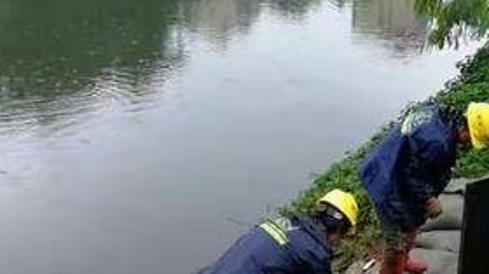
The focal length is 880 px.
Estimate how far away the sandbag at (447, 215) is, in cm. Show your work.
Edge pixels: (421, 227), (461, 227)
Real size ≈ 28.3 cm
Apparent size = 461 - 421 = 40 px
Depth = focal length * real size / apparent size = 880 * 28.3 / 40 = 622.6 cm
